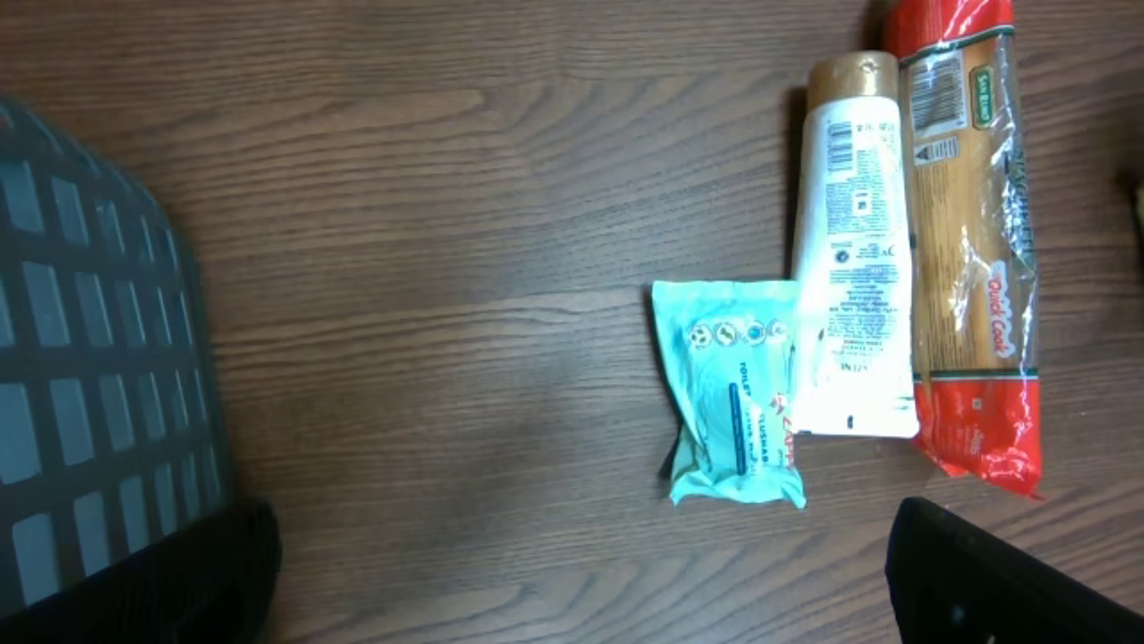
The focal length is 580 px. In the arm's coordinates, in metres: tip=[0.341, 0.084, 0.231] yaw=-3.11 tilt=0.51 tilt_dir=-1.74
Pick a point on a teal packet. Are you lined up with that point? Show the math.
Teal packet: at (724, 321)
Going straight down, the gripper lands at: (527, 401)
Error right in the picture ≈ 0.109 m
Error up in the picture ≈ 0.047 m
Picture right, in the arm's axes = (cos(yaw), sin(yaw)) = (cos(-3.11), sin(-3.11)) = (-1.000, -0.032)
Picture up, in the arm's axes = (-sin(yaw), cos(yaw)) = (0.032, -1.000)
Move = error right × picture right + error up × picture up = 0.109 × (-1.000, -0.032) + 0.047 × (0.032, -1.000) = (-0.107, -0.050) m
Target = tip + move = (0.341, 0.084) + (-0.107, -0.050) = (0.234, 0.034) m
Distance to move = √((-0.107)² + (-0.050)²) = 0.118 m
Lined up (within 0.02 m)? 0.118 ≥ 0.02, so no
